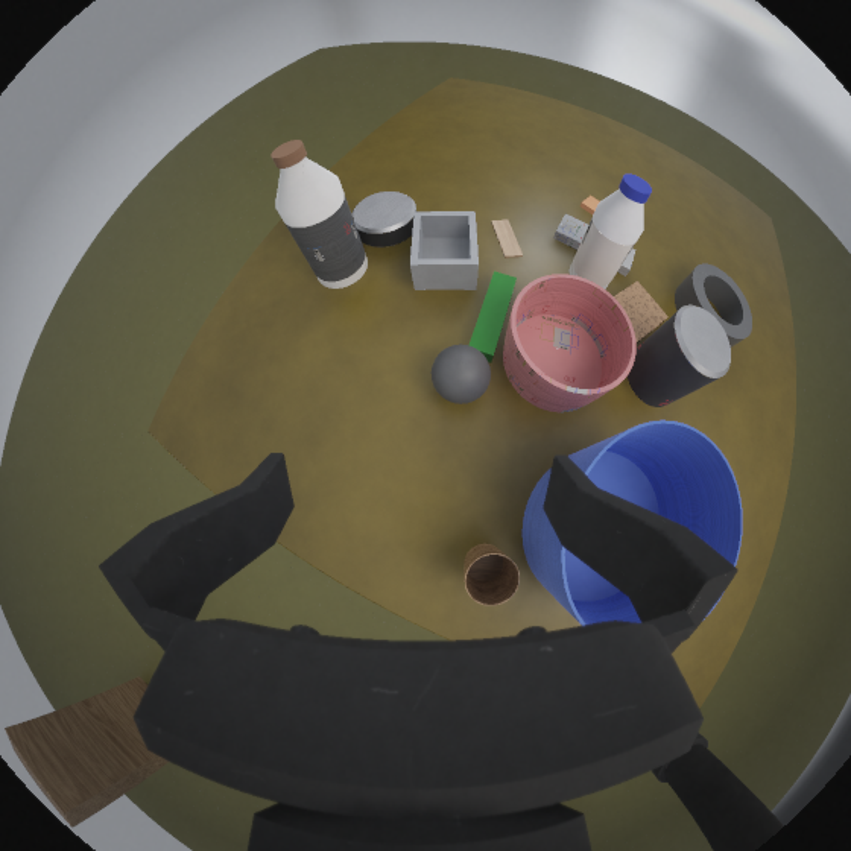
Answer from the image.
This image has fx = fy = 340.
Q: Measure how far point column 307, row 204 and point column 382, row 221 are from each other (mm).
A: 133
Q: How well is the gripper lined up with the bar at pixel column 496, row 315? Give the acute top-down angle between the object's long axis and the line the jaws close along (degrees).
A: 71
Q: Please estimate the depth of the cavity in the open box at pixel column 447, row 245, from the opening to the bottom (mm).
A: 40
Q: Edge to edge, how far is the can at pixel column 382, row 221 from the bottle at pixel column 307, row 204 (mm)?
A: 9
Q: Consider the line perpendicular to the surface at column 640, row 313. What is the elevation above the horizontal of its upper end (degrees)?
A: 90
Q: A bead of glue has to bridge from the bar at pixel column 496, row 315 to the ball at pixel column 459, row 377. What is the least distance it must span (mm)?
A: 5
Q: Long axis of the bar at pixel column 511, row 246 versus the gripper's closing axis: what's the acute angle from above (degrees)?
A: 81
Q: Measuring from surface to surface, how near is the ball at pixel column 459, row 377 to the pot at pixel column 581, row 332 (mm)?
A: 20
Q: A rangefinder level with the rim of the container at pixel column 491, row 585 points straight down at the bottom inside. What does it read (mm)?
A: 67
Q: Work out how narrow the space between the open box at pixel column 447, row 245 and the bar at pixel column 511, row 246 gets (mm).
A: 30
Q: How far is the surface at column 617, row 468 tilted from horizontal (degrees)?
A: 0
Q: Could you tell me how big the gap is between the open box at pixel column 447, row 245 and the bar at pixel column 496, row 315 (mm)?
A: 15
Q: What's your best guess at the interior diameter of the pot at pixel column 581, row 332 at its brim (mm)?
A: 114
